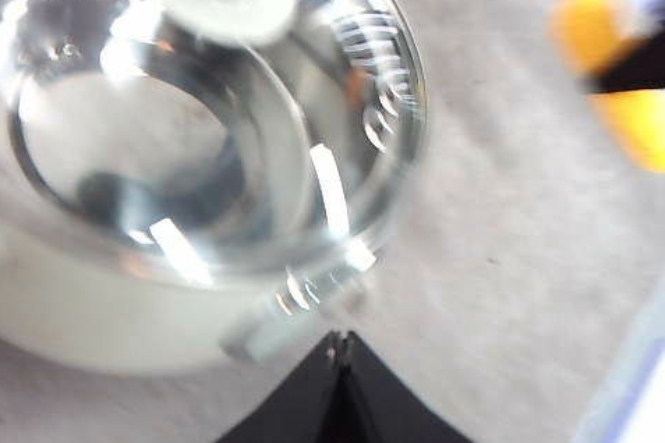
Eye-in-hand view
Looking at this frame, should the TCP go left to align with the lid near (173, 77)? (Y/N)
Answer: Y.
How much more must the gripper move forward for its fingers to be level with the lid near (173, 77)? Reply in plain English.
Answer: The along-axis distance from the fingertips to the lid near (173, 77) works out to 0.265 metres.
